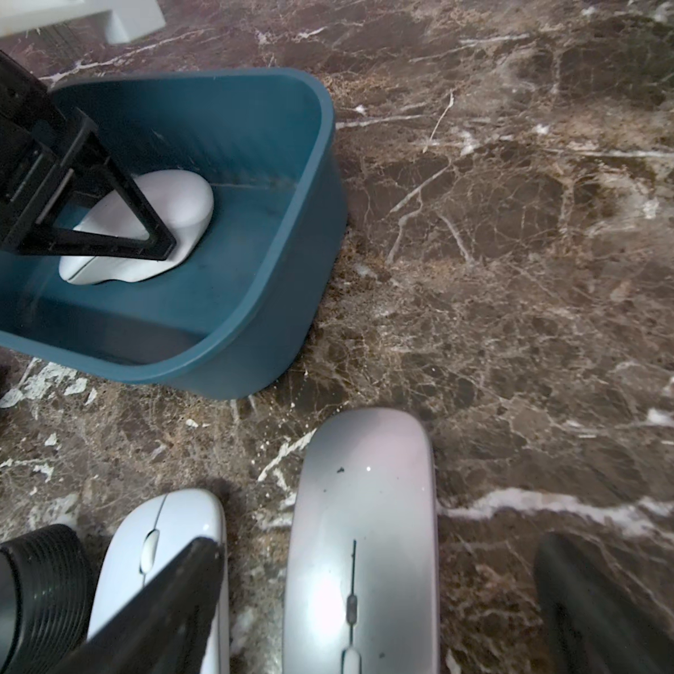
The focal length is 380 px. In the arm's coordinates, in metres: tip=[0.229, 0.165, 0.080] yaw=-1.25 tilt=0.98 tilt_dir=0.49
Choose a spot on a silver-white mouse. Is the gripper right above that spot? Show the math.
Silver-white mouse: at (359, 630)
Where the gripper would land: (406, 560)
Gap right in the image ≈ -0.016 m
Gap up in the image ≈ -0.021 m
Image right, in the arm's axes = (cos(yaw), sin(yaw)) = (cos(-1.25), sin(-1.25)) = (0.315, -0.949)
Image up, in the arm's axes = (-sin(yaw), cos(yaw)) = (0.949, 0.315)
Move = gap right · image right + gap up · image up = -0.016 · (0.315, -0.949) + (-0.021) · (0.949, 0.315) = (-0.025, 0.009) m
New position = tip + move = (0.229, 0.165) + (-0.025, 0.009) = (0.204, 0.174) m
Distance to move = √((-0.025)² + 0.009²) = 0.027 m
Lined up (within 0.02 m)? 0.027 ≥ 0.02, so no
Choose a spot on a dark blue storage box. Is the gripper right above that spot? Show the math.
Dark blue storage box: at (196, 320)
Where the gripper would land: (406, 560)
Gap right in the image ≈ -0.126 m
Gap up in the image ≈ 0.117 m
Image right, in the arm's axes = (cos(yaw), sin(yaw)) = (cos(-1.25), sin(-1.25)) = (0.315, -0.949)
Image up, in the arm's axes = (-sin(yaw), cos(yaw)) = (0.949, 0.315)
Move = gap right · image right + gap up · image up = -0.126 · (0.315, -0.949) + 0.117 · (0.949, 0.315) = (0.071, 0.156) m
New position = tip + move = (0.229, 0.165) + (0.071, 0.156) = (0.300, 0.321) m
Distance to move = √(0.071² + 0.156²) = 0.171 m
Lined up (within 0.02 m)? 0.171 ≥ 0.02, so no
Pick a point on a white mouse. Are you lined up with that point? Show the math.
White mouse: at (178, 192)
Where the gripper would land: (406, 560)
Gap right in the image ≈ -0.142 m
Gap up in the image ≈ 0.196 m
Image right, in the arm's axes = (cos(yaw), sin(yaw)) = (cos(-1.25), sin(-1.25)) = (0.315, -0.949)
Image up, in the arm's axes = (-sin(yaw), cos(yaw)) = (0.949, 0.315)
Move = gap right · image right + gap up · image up = -0.142 · (0.315, -0.949) + 0.196 · (0.949, 0.315) = (0.141, 0.196) m
New position = tip + move = (0.229, 0.165) + (0.141, 0.196) = (0.370, 0.361) m
Distance to move = √(0.141² + 0.196²) = 0.241 m
Lined up (within 0.02 m)? 0.241 ≥ 0.02, so no
